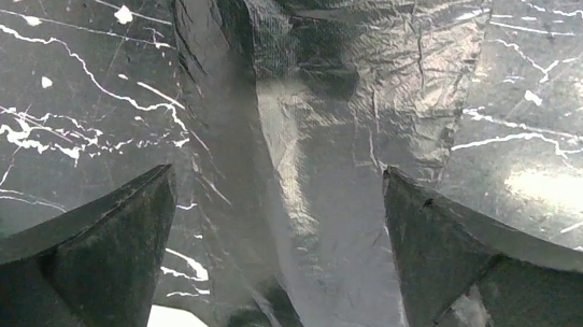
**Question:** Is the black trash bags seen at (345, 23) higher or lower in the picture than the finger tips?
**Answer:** The black trash bags seen at (345, 23) is higher in the picture.

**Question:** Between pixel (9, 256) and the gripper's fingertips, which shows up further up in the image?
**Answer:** The gripper's fingertips are further up in the image.

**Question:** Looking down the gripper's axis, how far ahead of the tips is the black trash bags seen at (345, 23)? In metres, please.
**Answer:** Close to 0.048 metres.

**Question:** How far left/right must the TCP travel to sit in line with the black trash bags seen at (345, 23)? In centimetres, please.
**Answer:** Should be 2.5 centimetres right.

